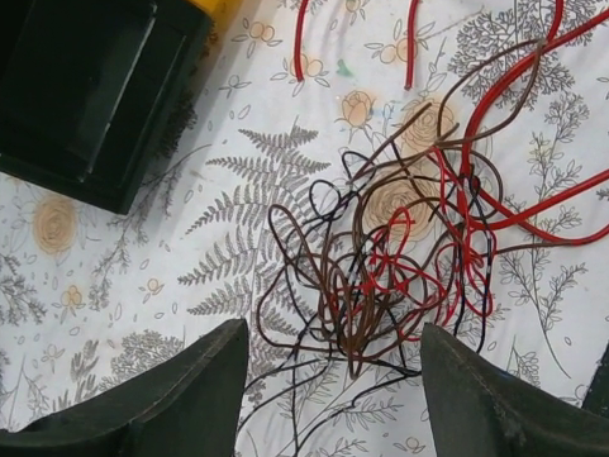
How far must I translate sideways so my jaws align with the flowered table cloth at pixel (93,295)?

Left 16 cm

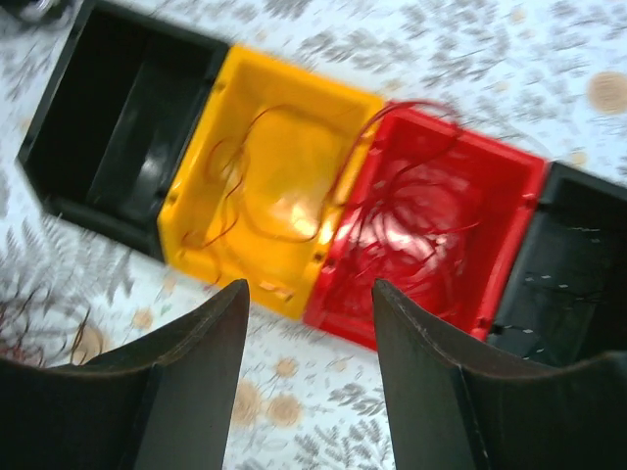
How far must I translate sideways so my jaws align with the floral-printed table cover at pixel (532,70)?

Right 20 cm

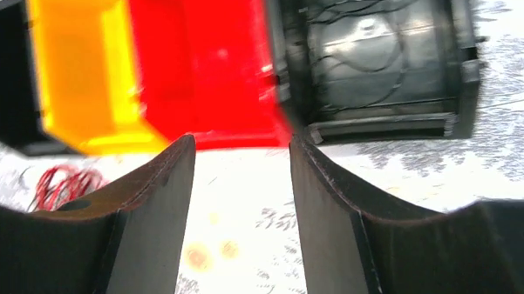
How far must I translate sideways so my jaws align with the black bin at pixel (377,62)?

Right 11 cm

